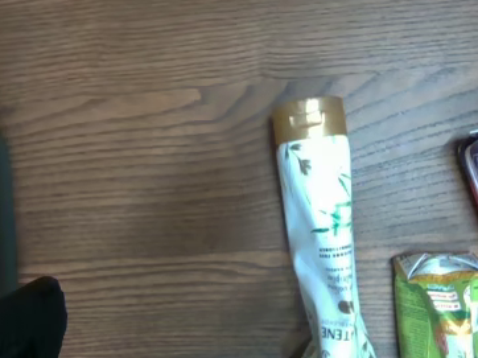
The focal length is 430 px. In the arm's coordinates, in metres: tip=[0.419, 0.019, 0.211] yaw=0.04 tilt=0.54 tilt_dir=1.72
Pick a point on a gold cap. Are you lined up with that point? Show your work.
Gold cap: at (308, 120)
Where the gripper would land: (297, 228)
Error right in the picture ≈ 0.006 m
Error up in the picture ≈ 0.067 m
Picture right, in the arm's axes = (cos(yaw), sin(yaw)) = (cos(0.04), sin(0.04)) = (0.999, 0.040)
Picture up, in the arm's axes = (-sin(yaw), cos(yaw)) = (-0.040, 0.999)
Move = error right * picture right + error up * picture up = 0.006 * (0.999, 0.040) + 0.067 * (-0.040, 0.999) = (0.003, 0.067) m
Goal = tip + move = (0.419, 0.019) + (0.003, 0.067) = (0.422, 0.086) m
Distance to move = sqrt(0.003^2 + 0.067^2) = 0.067 m
Lined up (within 0.02 m)? 0.067 >= 0.02, so no
